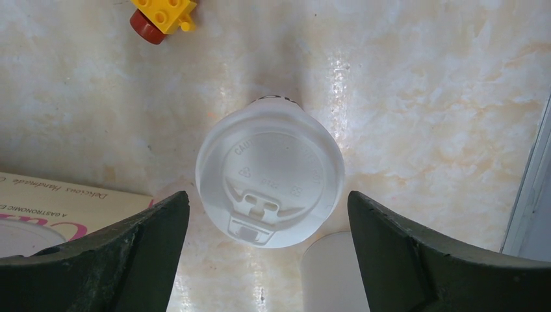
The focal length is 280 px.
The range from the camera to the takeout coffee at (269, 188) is 0.161 metres.
